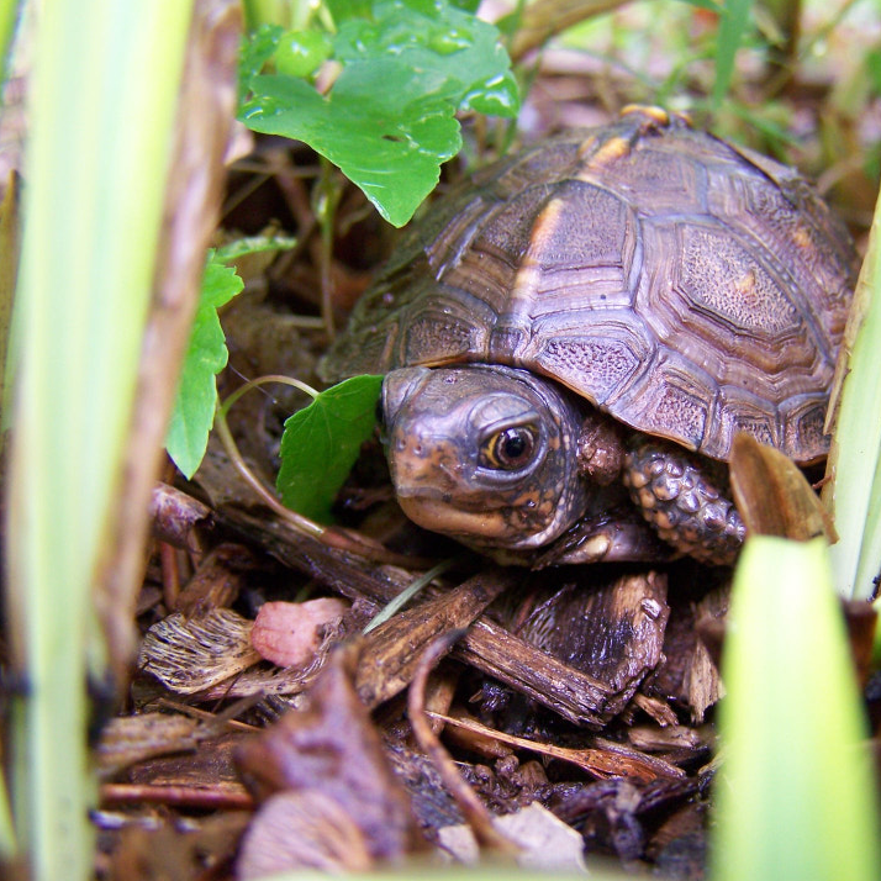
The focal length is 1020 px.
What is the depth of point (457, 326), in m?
0.13
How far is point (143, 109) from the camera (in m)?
0.07
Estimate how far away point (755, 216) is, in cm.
14.7
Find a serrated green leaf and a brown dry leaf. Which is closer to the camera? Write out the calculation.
Serrated green leaf: pixel (201, 369), depth ≈ 10.1 cm
Brown dry leaf: pixel (335, 771), depth ≈ 7.9 cm
Comparison: 7.9 < 10.1
Closer: brown dry leaf
